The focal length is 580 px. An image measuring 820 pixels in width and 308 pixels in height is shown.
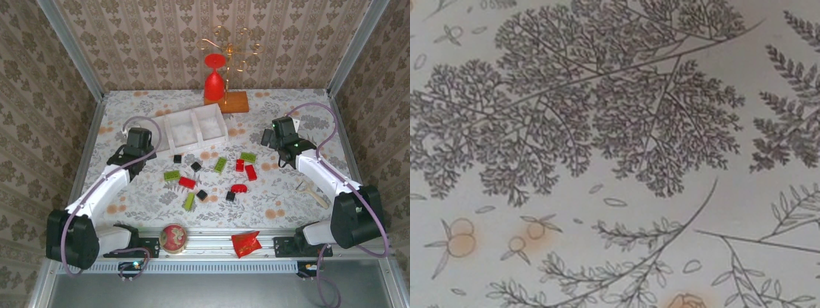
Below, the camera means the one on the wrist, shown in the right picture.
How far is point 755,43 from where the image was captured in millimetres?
240

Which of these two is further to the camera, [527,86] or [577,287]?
[527,86]

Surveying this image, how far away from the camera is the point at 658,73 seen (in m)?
0.24

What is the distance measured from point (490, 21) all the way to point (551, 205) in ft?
0.29

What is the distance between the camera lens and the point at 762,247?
0.22 metres

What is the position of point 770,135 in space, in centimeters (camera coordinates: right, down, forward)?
(6.3, -0.7, 23.1)

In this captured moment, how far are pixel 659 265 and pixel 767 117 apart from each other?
2.88 inches

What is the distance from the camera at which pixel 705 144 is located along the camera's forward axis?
0.23 m

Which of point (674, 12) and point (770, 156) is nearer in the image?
point (770, 156)

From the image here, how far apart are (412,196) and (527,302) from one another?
0.217ft

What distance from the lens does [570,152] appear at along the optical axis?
0.796 feet

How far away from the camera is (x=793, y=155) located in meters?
0.23

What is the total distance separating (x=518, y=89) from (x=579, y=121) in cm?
3.1

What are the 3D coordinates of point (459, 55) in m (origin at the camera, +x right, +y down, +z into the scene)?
(-0.069, -0.044, 0.260)

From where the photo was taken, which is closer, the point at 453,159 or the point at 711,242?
the point at 711,242

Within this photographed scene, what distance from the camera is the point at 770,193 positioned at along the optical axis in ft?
0.74

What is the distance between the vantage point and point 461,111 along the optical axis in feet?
0.83

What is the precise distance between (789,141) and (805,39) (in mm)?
46

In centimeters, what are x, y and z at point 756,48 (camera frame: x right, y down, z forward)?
(6.1, -4.5, 24.0)

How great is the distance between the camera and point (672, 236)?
0.23 meters

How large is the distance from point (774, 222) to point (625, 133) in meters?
0.07
